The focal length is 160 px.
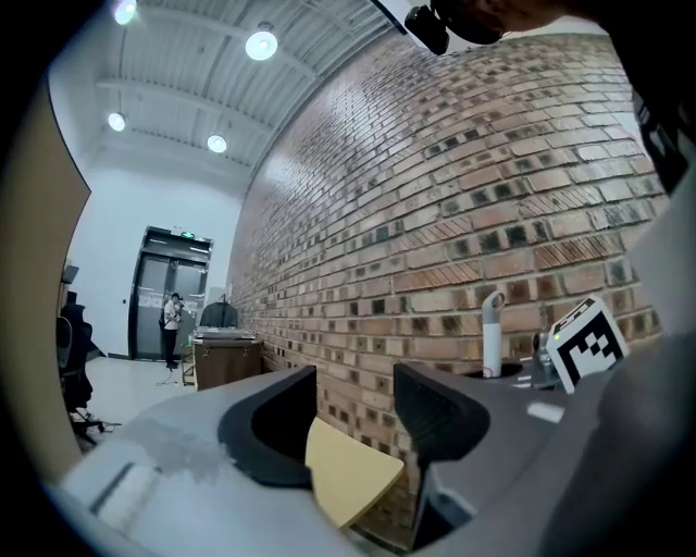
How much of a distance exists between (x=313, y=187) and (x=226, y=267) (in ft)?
13.54

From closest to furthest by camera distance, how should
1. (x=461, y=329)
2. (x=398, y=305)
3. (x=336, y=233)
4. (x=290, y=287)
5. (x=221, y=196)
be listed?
(x=461, y=329), (x=398, y=305), (x=336, y=233), (x=290, y=287), (x=221, y=196)

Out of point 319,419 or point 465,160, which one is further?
point 319,419

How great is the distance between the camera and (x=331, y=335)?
627mm

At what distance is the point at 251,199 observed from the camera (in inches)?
110.25

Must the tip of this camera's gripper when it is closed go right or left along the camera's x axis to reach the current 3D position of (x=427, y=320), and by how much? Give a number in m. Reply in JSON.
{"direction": "right", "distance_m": 0.186}

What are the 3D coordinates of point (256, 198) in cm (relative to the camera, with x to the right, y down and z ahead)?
(-166.8, -144.7, 244.3)

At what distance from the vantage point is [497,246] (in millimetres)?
293

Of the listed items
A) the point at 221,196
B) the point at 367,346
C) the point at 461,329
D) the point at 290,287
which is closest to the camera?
the point at 461,329

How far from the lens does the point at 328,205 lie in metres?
0.77

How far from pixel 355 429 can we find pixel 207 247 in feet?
16.41

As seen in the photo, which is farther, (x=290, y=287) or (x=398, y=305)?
(x=290, y=287)

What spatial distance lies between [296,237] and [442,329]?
3.003 ft

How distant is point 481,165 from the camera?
1.042 feet

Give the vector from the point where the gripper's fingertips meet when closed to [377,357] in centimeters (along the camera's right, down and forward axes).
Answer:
(7.3, 18.0, 36.0)

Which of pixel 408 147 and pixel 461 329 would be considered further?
pixel 408 147

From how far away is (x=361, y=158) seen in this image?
65.7 cm

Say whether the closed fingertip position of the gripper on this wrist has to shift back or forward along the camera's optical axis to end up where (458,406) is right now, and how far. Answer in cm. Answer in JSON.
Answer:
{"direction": "back", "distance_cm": 6.9}

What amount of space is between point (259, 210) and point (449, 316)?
243.3cm

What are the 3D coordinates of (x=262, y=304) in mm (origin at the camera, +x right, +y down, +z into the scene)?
(-736, 191, 1250)

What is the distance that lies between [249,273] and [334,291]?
1.56 metres

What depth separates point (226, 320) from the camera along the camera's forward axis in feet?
6.00

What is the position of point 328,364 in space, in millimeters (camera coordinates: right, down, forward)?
(-91, 338, 612)

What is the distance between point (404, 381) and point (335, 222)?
712mm

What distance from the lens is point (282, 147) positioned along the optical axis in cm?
201.7

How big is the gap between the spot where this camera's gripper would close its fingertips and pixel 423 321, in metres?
0.34

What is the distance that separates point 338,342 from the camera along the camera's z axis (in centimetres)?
59.4
